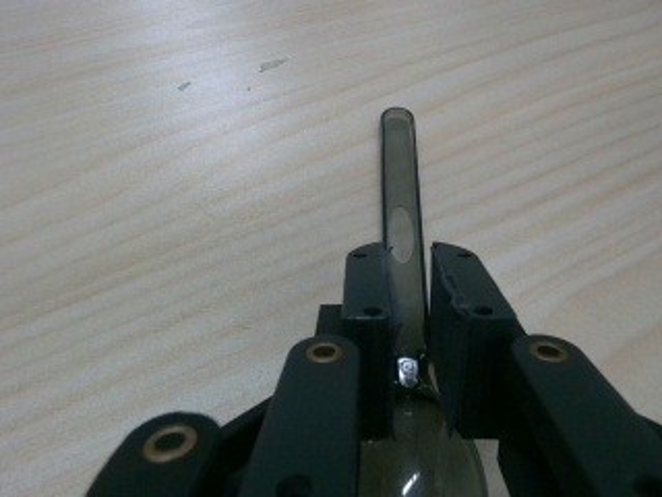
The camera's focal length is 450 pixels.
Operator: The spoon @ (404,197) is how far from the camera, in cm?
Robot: 12.2 cm
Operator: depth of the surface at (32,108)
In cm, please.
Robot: 16.1 cm
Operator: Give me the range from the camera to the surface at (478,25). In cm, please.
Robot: 18.1 cm
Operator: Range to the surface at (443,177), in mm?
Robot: 139 mm
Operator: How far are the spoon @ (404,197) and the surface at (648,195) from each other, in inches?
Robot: 3.2 in
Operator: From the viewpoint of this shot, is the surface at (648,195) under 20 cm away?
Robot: yep
